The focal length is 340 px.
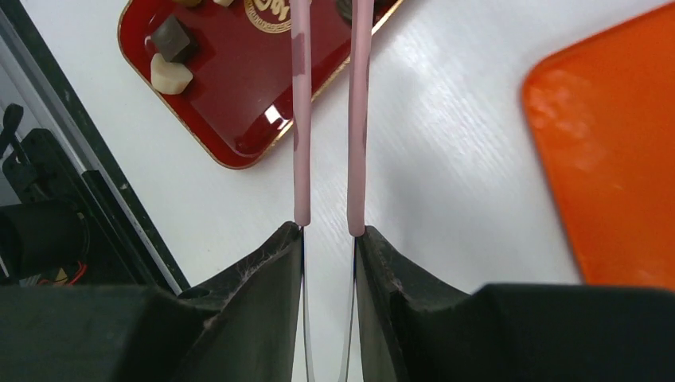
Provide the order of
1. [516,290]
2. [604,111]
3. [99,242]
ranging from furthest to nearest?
[99,242], [604,111], [516,290]

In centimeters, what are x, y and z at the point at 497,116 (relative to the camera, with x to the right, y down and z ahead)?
(10.7, -4.8, 22.5)

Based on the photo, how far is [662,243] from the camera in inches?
8.01

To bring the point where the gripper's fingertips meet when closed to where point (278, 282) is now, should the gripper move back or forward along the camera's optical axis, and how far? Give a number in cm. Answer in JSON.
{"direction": "back", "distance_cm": 6.4}

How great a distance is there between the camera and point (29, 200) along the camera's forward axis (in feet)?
1.103

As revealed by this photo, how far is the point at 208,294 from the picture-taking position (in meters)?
0.072

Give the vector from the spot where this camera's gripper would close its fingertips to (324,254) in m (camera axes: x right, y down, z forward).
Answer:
(-0.006, 0.032, 0.117)

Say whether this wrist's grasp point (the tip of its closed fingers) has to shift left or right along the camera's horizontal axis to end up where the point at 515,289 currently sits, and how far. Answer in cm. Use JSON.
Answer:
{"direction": "right", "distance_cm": 2.1}

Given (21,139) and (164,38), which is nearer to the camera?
(164,38)

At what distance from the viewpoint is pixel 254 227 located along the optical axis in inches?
11.09

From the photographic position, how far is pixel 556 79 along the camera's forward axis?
0.693 feet

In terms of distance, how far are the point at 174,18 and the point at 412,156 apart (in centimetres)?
21.0

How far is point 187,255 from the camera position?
0.302 metres

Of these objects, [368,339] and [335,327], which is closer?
[368,339]

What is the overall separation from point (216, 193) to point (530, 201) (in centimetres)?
23.7

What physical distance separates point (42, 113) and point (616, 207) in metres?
0.482

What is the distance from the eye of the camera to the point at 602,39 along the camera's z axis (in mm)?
203

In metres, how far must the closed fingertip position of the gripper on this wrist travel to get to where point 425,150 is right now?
0.120

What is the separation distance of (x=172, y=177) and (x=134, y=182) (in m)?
0.043

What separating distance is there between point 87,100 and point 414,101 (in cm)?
29.9

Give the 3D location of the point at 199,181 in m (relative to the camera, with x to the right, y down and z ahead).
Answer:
(-0.116, -0.007, 0.292)

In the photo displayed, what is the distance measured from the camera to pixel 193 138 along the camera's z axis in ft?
0.954

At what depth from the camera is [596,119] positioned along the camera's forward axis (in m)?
0.207

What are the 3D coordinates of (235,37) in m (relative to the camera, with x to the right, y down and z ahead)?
(-0.079, -0.120, 0.270)

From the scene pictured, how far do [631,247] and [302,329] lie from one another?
0.764ft

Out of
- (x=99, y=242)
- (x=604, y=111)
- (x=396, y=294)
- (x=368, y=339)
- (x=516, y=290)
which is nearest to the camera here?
(x=516, y=290)

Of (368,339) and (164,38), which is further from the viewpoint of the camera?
(164,38)
